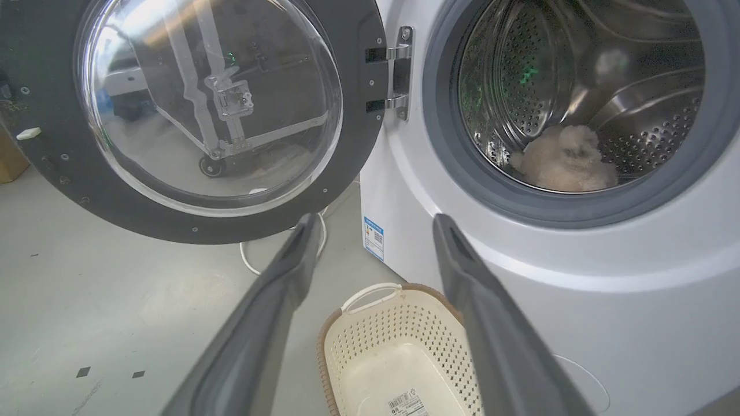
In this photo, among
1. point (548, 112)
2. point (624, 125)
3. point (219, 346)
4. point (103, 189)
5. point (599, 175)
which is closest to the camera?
point (219, 346)

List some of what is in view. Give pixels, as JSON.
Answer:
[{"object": "white cable", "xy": [248, 265]}]

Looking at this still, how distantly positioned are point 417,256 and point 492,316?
54.4cm

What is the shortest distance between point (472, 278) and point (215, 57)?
0.35m

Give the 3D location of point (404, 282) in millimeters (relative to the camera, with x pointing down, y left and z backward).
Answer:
(191, -92, -706)

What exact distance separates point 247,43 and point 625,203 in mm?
452

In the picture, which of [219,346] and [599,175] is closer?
[219,346]

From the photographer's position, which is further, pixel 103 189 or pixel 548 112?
pixel 548 112

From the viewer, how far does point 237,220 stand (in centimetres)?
45.2

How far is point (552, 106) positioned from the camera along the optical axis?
0.64m

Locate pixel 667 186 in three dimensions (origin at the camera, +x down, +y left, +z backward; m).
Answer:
(-0.019, -0.300, -0.268)

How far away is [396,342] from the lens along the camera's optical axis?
1.892ft

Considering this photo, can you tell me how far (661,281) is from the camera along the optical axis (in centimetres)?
29.1

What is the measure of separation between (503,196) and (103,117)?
521mm

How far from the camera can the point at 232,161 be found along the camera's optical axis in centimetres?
36.7

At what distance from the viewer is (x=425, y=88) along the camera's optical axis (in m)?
0.44

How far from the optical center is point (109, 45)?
0.28 metres

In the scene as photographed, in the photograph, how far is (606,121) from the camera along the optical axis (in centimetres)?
56.9
